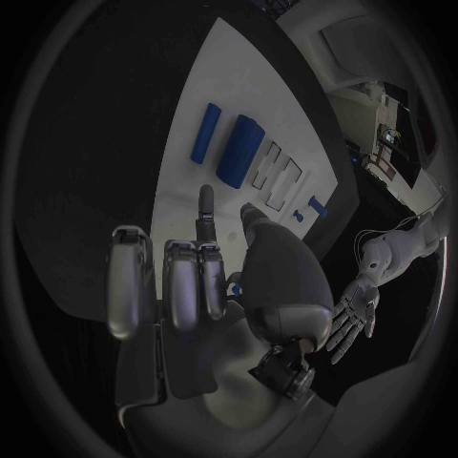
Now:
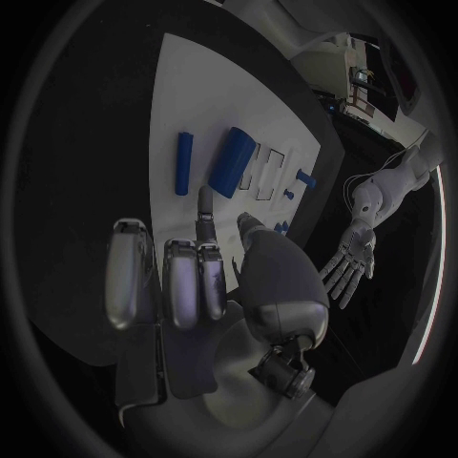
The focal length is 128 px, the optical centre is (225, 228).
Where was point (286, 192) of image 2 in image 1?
[296, 213]
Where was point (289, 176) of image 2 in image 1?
[303, 196]
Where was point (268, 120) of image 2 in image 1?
[292, 132]
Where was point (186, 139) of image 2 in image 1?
[214, 111]
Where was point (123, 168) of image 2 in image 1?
[149, 113]
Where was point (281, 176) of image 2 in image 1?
[295, 194]
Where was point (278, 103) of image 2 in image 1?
[304, 120]
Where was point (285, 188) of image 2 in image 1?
[296, 209]
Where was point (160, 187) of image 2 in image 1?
[177, 147]
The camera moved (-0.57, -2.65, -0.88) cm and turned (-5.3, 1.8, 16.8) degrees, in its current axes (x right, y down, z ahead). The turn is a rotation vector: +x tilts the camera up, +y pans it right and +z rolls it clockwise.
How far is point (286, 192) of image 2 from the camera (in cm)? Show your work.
Match in image 1: (296, 213)
Lens distortion: too large to triangulate
Estimated depth ~ 24.9 cm
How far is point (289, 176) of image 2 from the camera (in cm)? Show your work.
Match in image 1: (303, 196)
Lens distortion: too large to triangulate
Estimated depth ~ 23.6 cm
